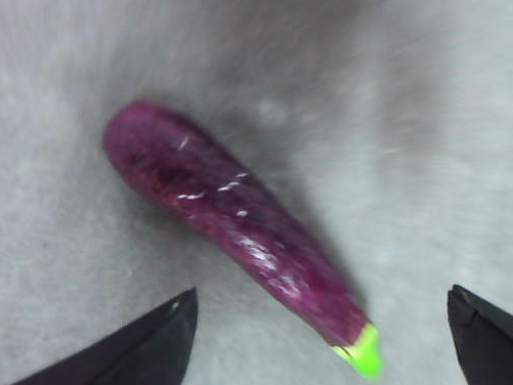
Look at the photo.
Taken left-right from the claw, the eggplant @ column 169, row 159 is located 6.7 cm to the left.
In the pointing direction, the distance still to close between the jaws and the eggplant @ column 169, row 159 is 8.3 cm.
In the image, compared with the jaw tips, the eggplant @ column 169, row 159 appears higher.
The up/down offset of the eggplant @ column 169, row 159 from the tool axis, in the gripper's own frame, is 2.1 cm up.
